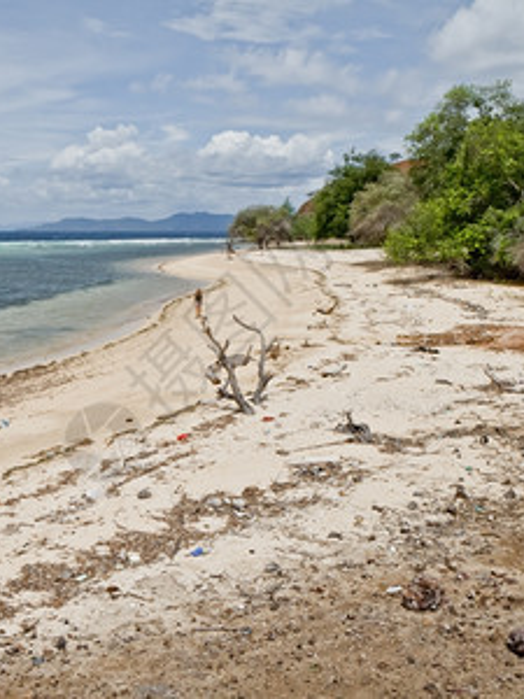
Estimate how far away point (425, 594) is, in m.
4.42
